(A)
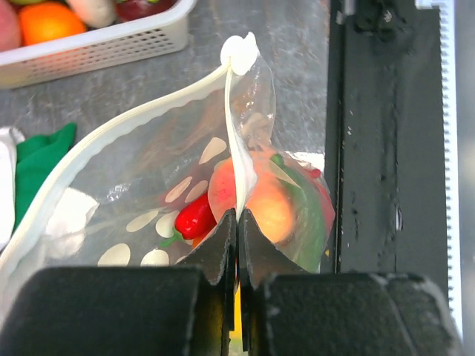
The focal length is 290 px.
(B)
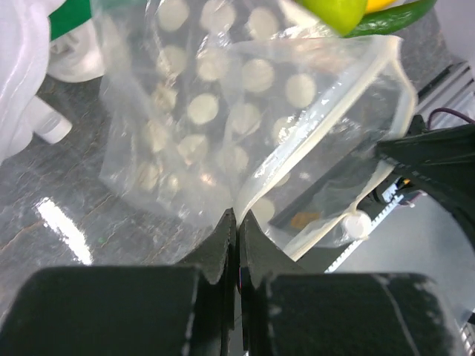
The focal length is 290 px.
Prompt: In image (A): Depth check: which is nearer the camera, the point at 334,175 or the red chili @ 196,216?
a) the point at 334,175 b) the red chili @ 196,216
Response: b

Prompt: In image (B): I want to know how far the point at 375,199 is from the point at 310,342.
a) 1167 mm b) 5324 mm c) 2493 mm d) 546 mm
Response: d

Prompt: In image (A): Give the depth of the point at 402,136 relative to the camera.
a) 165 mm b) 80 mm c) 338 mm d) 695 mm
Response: c

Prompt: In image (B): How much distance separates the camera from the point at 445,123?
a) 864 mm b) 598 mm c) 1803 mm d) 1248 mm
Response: b

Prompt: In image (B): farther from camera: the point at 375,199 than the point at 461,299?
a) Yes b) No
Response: b

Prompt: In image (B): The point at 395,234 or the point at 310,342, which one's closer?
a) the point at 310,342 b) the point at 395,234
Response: a

